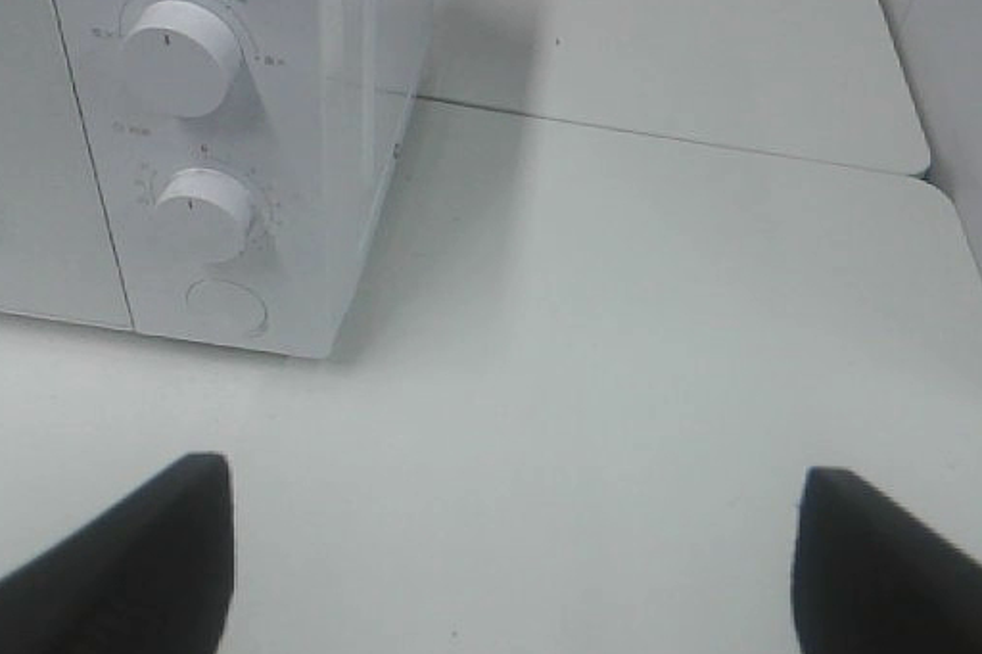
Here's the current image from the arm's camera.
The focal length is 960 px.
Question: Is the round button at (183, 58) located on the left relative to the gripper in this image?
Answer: Yes

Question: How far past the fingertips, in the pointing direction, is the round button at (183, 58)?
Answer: Roughly 22.2 cm

